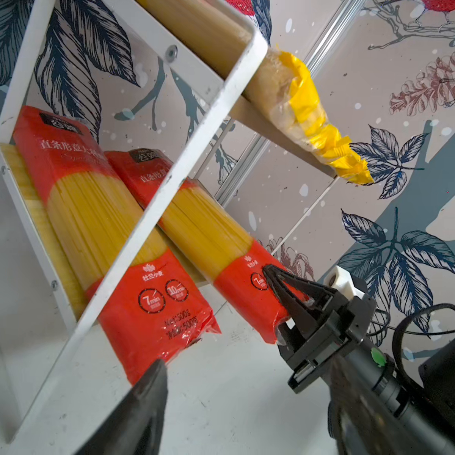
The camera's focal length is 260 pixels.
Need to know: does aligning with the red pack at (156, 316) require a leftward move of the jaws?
yes
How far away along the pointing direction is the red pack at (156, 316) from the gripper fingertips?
0.08 m
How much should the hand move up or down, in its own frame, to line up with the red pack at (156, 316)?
down: 0.06 m
